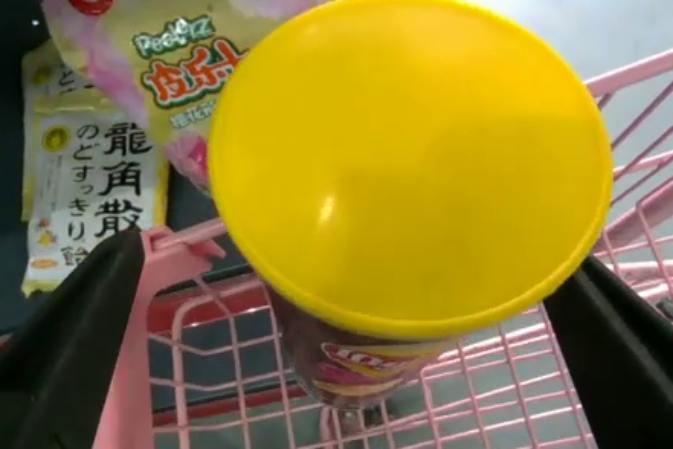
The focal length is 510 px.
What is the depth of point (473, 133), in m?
0.083
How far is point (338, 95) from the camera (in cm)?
8.8
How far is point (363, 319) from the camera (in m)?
0.076
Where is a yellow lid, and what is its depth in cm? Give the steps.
Pixel: (406, 156)
Endpoints: (209, 166), (612, 166)
Size in the image = 612 - 209 = 403 px
Physical size ≈ 6.5 cm
Distance from the camera = focal length × physical size / size in the image = 510 × 6.5 / 403 = 8.2 cm
